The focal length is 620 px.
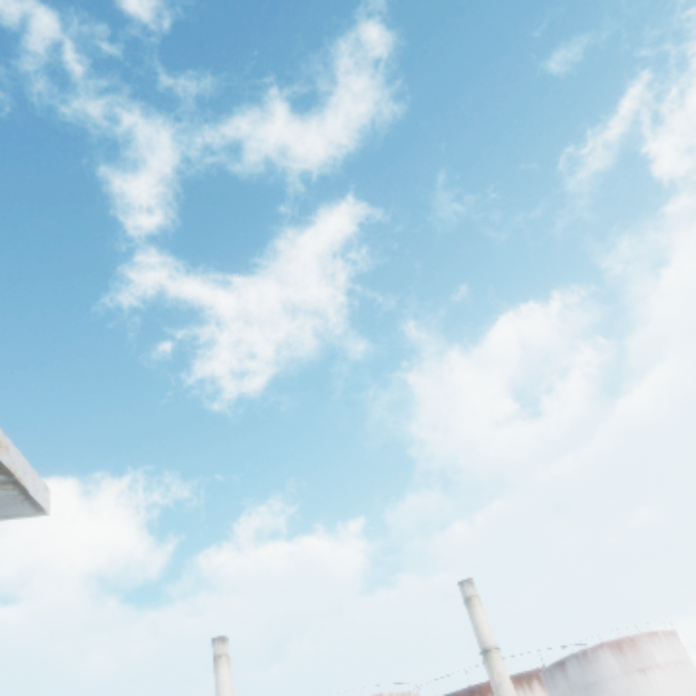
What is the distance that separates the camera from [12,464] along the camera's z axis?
3.34 m

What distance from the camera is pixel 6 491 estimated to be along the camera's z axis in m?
3.44

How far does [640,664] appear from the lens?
51748 mm

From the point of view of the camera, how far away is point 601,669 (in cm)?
5227

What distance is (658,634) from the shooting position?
5379 centimetres

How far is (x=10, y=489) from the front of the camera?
3430mm
